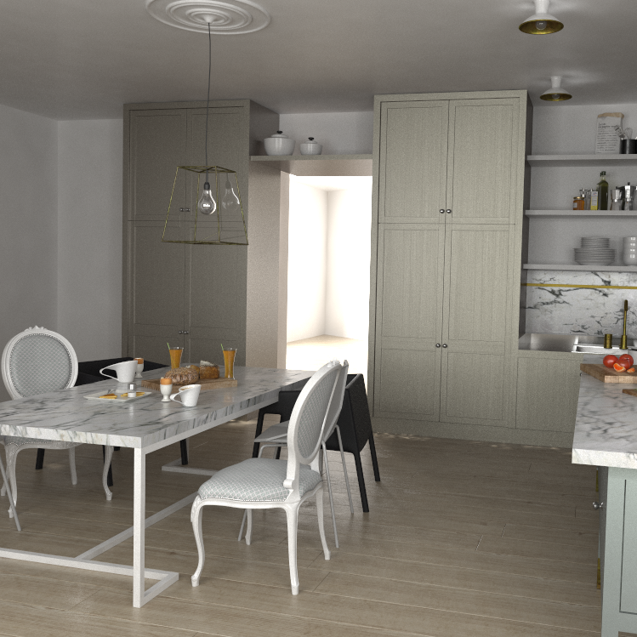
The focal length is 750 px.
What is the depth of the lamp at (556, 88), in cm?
466.7
